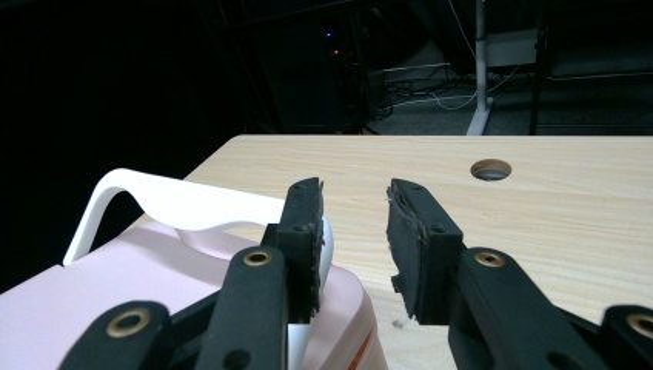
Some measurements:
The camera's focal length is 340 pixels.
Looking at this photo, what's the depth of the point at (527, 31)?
140.1 cm
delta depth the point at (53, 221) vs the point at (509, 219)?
57.5 cm
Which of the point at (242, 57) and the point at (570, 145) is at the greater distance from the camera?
The point at (242, 57)
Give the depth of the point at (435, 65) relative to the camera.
211.1 cm
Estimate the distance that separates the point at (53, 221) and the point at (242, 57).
98.0 cm
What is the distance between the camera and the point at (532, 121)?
117.5 cm
